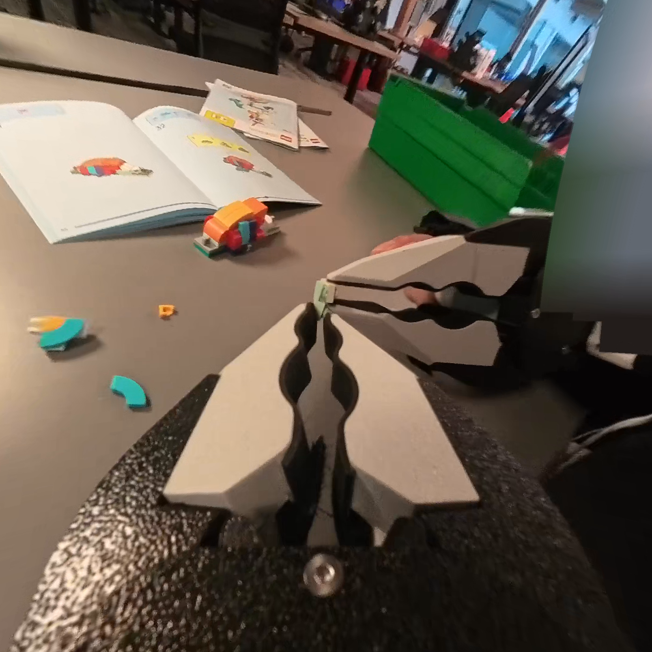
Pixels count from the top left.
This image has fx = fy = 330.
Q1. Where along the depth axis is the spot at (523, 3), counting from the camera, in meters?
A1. Depth: 5.070 meters.

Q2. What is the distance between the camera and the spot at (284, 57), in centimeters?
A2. 476.2 centimeters from the camera.

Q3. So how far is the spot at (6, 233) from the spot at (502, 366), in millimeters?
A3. It comes to 302 millimeters.

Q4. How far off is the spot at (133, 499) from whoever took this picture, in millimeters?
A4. Roughly 60 millimeters.

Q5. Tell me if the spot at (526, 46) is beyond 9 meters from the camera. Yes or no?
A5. no

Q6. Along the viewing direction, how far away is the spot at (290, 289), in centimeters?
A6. Approximately 25.3 centimeters.

